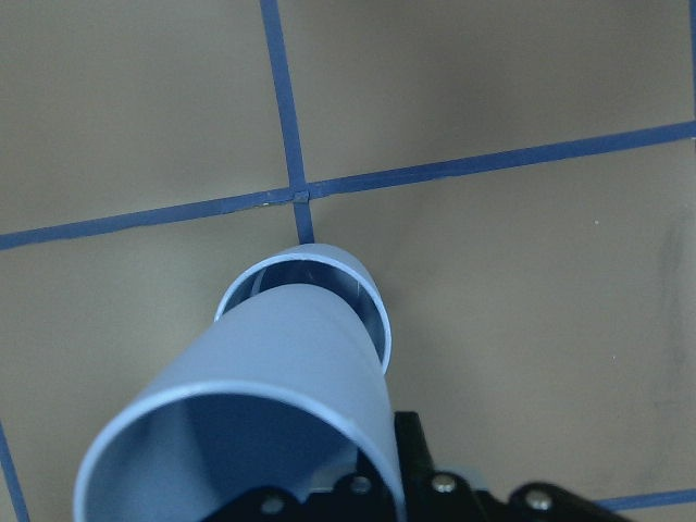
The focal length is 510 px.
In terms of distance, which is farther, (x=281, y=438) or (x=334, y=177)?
(x=334, y=177)

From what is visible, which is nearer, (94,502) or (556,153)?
(94,502)

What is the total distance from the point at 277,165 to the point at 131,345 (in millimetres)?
155

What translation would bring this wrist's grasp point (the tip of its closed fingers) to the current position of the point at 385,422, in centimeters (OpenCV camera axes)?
(-0.2, -1.3, -1.9)

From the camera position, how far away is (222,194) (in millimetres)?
315

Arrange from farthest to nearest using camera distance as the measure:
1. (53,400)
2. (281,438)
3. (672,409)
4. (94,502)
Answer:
(53,400), (672,409), (281,438), (94,502)

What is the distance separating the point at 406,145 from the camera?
30.3 cm

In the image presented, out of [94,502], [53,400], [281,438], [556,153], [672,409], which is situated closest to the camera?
[94,502]

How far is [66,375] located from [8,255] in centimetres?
8.9

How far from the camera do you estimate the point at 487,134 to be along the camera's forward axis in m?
0.30

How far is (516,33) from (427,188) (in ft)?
0.33

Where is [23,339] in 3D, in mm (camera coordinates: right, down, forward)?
(-220, 53, 340)

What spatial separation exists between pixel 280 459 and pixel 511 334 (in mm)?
186

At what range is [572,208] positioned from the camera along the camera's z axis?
0.30m

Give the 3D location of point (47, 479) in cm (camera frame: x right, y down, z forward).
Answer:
(-21.5, 15.5, 35.7)

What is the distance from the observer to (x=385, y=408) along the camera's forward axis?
0.15m

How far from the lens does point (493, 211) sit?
0.31 metres

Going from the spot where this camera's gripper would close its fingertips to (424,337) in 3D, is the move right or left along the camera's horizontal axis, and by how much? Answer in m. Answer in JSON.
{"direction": "right", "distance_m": 0.036}

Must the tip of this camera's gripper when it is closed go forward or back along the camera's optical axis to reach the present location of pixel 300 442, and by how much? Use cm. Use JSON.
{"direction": "forward", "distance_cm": 3.2}

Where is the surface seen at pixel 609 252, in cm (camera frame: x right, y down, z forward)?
(15.8, -0.5, 30.8)

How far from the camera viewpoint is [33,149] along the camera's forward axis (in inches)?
12.42

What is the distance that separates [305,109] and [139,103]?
10.1cm

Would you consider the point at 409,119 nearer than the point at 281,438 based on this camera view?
No

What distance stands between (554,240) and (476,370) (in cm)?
9.5

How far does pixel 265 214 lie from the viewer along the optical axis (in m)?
0.32

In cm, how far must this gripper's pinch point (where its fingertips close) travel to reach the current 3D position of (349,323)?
5.4

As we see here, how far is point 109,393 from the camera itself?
34.3 cm
